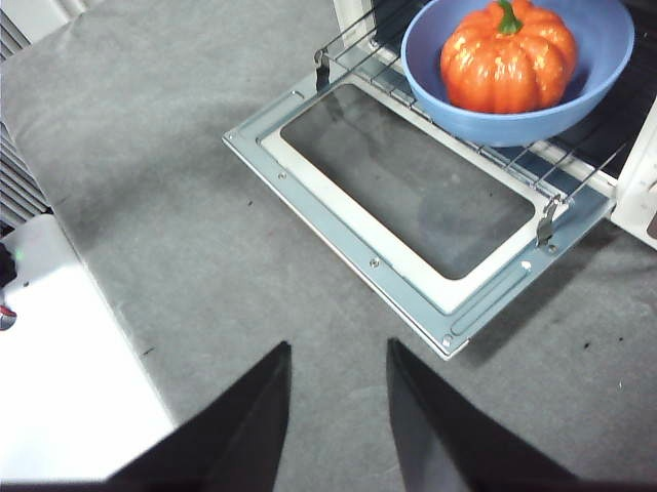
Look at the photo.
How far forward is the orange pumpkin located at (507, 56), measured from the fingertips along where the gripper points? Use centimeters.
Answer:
19.5
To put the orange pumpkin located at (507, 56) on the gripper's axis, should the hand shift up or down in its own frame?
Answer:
up
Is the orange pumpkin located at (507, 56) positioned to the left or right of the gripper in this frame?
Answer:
right
